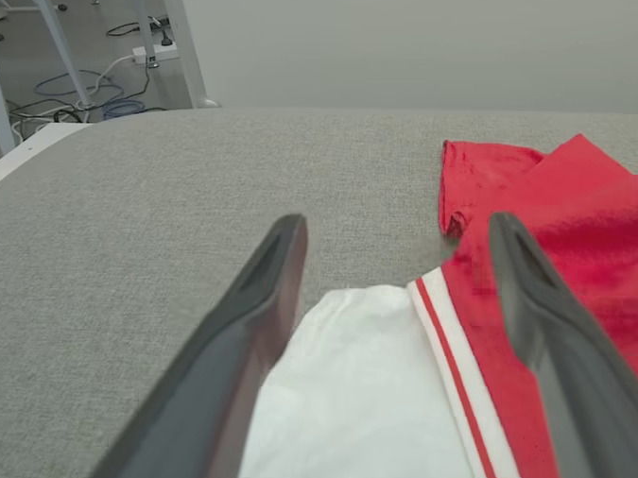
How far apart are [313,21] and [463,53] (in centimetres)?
21.1

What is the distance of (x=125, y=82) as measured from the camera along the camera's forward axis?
1483 mm

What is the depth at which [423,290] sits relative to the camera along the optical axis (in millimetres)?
235

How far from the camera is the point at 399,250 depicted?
0.26m

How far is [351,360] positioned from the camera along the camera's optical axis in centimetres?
21.7

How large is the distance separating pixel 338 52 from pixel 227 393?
63.4cm

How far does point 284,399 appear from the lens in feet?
0.68

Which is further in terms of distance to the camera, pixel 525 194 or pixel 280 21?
pixel 280 21

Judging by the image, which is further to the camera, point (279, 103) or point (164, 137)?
point (279, 103)

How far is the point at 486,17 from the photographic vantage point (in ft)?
1.80

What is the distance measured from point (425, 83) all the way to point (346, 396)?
0.53 meters

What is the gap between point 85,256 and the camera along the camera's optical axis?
0.970 ft

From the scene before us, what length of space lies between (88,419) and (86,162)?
247 mm

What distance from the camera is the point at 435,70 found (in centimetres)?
61.4

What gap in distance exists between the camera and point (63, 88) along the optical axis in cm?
147.5

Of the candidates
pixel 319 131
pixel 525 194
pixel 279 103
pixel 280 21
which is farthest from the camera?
pixel 279 103

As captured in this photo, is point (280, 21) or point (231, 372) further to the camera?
point (280, 21)

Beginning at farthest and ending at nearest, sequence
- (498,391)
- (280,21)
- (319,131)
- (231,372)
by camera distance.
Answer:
1. (280,21)
2. (319,131)
3. (498,391)
4. (231,372)

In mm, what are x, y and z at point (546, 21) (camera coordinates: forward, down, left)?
(531, -277, -288)

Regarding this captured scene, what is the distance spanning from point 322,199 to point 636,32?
0.50 metres

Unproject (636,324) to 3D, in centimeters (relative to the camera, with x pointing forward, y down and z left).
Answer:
(19.5, 4.0, -14.4)

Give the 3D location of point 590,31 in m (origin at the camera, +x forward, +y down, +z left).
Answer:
(0.525, -0.264, -0.344)

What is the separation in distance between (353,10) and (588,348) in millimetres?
613
